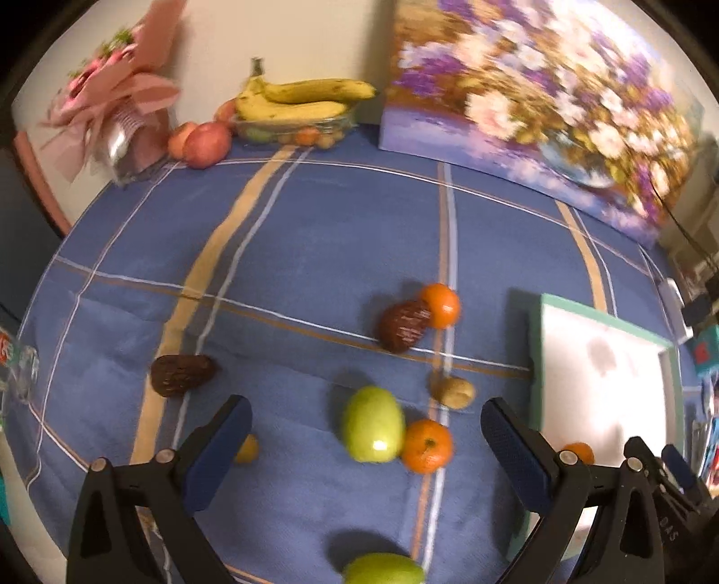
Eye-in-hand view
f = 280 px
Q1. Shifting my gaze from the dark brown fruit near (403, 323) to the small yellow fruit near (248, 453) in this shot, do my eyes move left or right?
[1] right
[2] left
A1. 2

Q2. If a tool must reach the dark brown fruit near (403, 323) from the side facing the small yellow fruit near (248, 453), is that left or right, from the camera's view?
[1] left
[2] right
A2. 1

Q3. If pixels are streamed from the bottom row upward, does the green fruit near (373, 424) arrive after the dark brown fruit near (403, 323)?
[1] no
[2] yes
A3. 1

